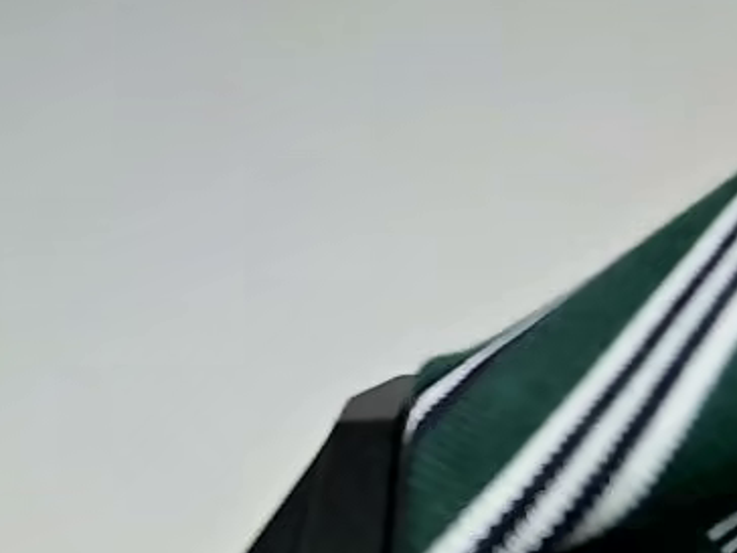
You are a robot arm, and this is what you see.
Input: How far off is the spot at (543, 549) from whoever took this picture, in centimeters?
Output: Depth: 5.8 cm.
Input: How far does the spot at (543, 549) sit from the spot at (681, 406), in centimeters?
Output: Best guess: 2.2 cm.
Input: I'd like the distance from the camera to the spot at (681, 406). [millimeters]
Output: 65 mm, roughly.
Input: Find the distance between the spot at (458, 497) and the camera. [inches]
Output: I'd estimate 2.4 in.
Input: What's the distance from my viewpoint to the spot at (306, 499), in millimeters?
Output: It's 65 mm away.
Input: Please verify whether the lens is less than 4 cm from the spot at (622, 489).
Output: no
